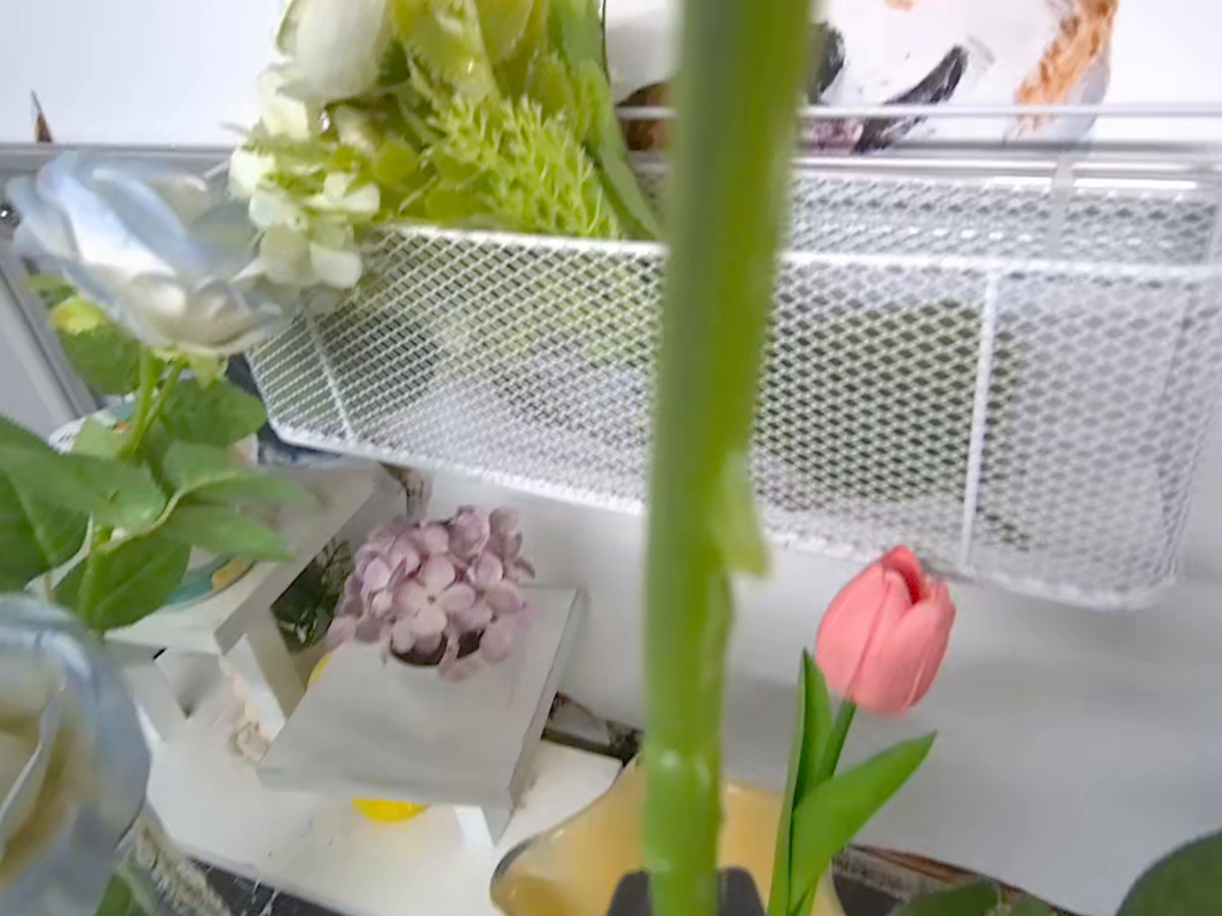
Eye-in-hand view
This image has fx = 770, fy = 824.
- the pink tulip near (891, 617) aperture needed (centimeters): 4.4
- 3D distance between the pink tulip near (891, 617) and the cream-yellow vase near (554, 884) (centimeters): 17.7
